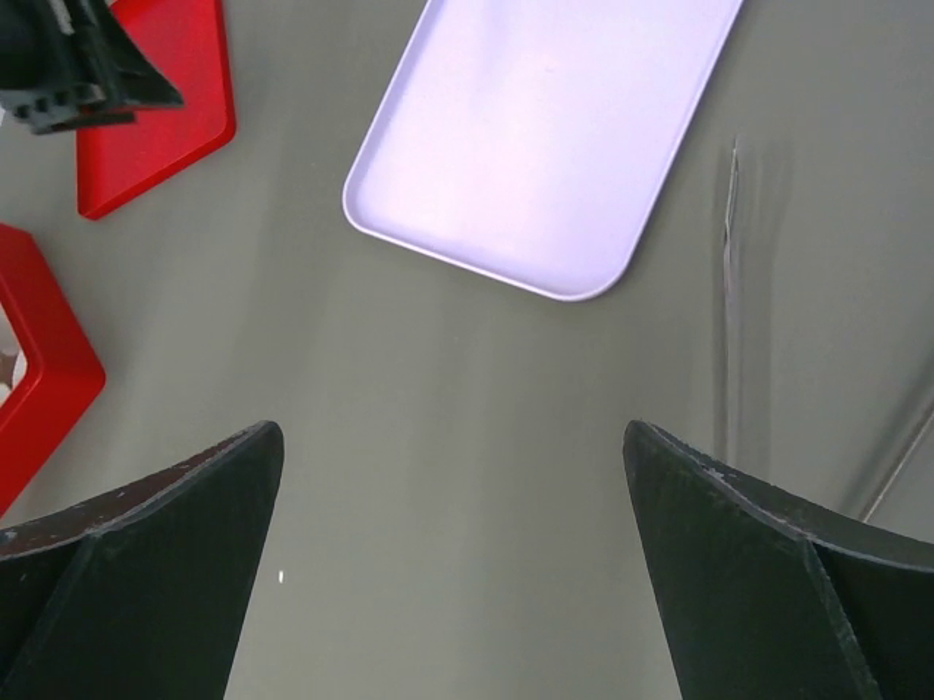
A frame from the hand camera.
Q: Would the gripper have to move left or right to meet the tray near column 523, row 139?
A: Right.
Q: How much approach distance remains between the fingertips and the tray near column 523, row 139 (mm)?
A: 278mm.
